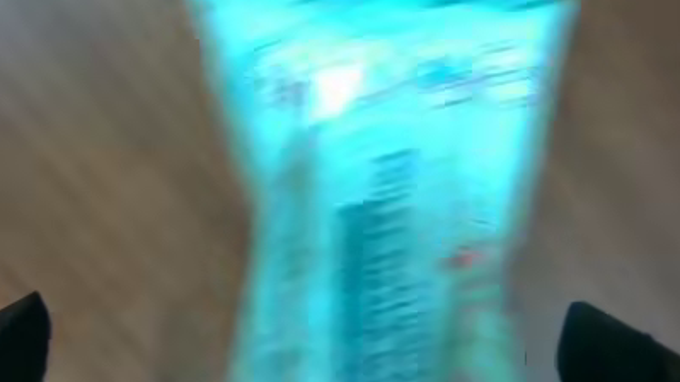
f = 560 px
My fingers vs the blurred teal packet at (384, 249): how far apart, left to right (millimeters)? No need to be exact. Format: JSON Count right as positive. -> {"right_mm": 17}
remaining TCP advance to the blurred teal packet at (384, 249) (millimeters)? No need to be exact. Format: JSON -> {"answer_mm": 25}
